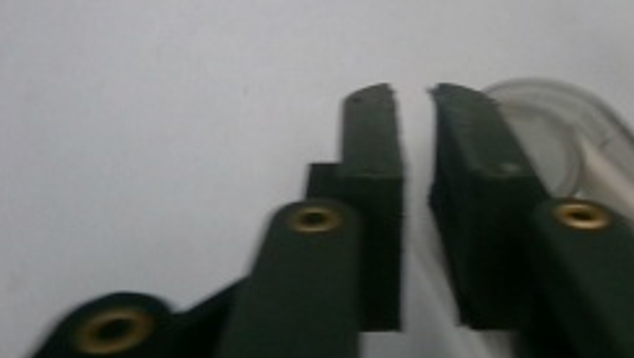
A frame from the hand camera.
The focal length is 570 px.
1. From this vantage point, how far off is the point at (559, 14), in meters?
0.147 m
2. What's the z-distance of the point at (585, 14) from the camera, in meters?
0.146 m
3. Say the depth of the point at (141, 92). (in meters)
0.151 m
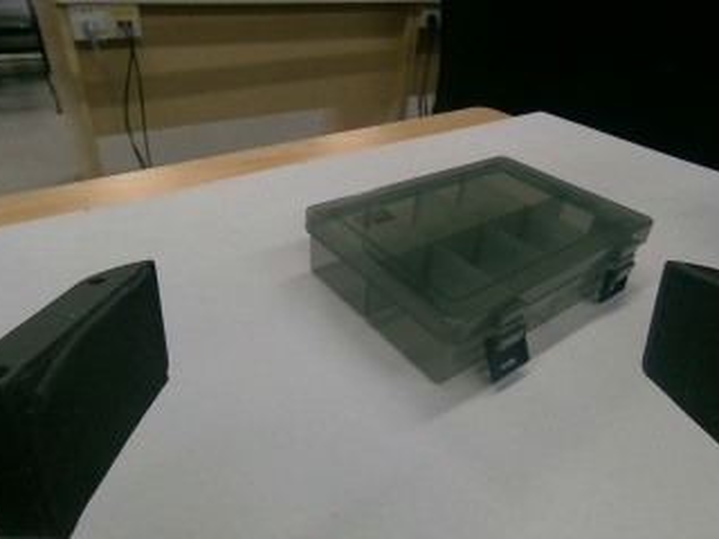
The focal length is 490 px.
4. From this vantage point, how far off is the point at (628, 160), in meters?
0.559 m
5. What's the z-distance of the point at (284, 382) from the camera, in meters?
0.252 m
6. Say the depth of the point at (196, 470). (in meters)
0.207 m
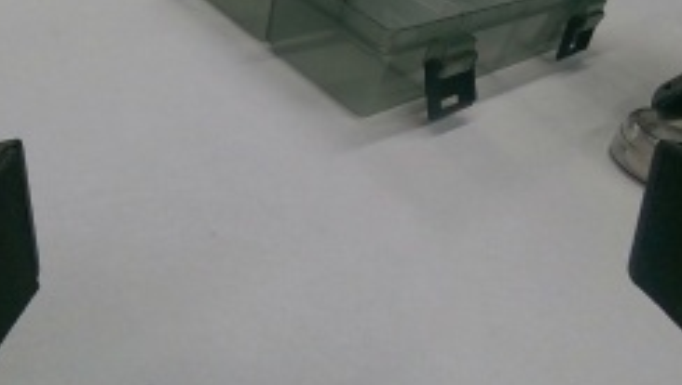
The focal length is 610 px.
7. From this vantage point, how far off is the point at (350, 48), in meters?
0.237 m
8. What's the z-distance of the point at (71, 149) from the camera, in meters?
0.193 m
9. Say the depth of the point at (51, 274). (in meters)
0.156 m
